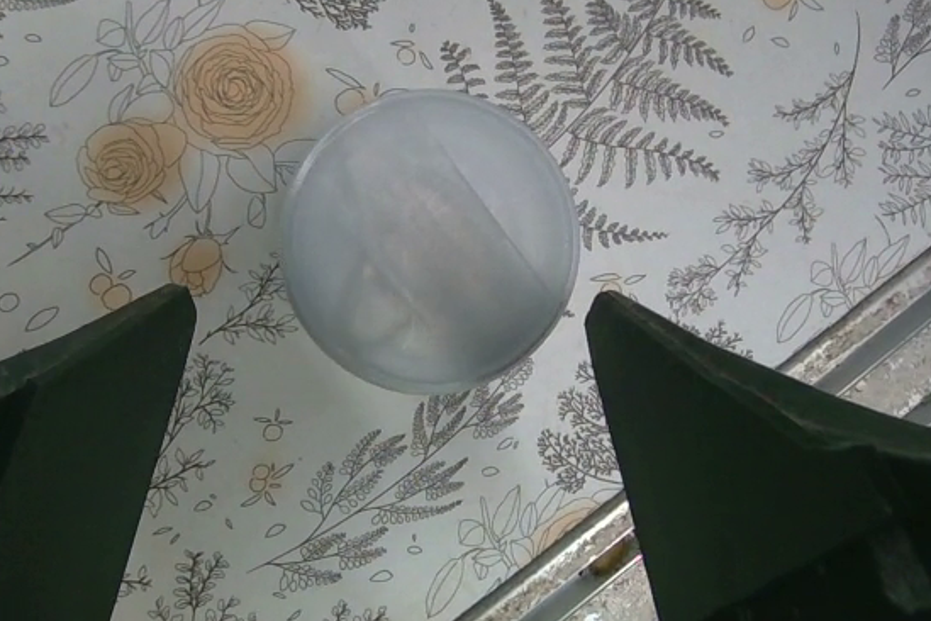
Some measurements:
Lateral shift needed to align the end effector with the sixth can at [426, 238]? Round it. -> 0.01 m right
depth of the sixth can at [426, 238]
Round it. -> 0.15 m
